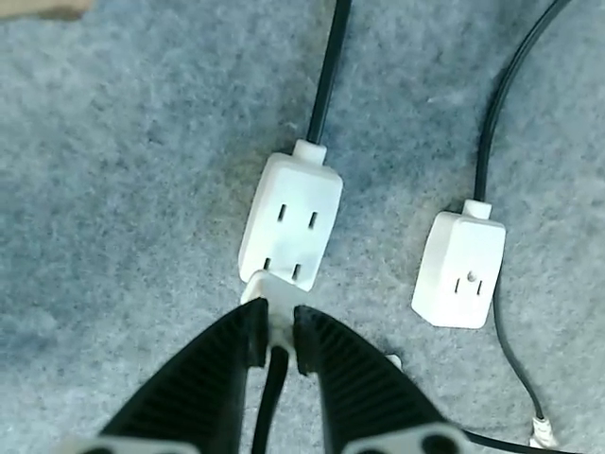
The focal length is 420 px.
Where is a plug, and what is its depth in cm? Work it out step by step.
Pixel: (460, 264)
Opposite edges: (445, 326), (476, 201)
Size in pixels = sqrt((476 - 445)^2 + (326 - 201)^2) = 129 px
Physical size: about 5.7 cm
Depth = focal length * physical size / size in pixels = 420 * 5.7 / 129 = 18.6 cm
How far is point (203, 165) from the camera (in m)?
0.158
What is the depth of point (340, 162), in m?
0.173
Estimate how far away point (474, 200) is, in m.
0.192
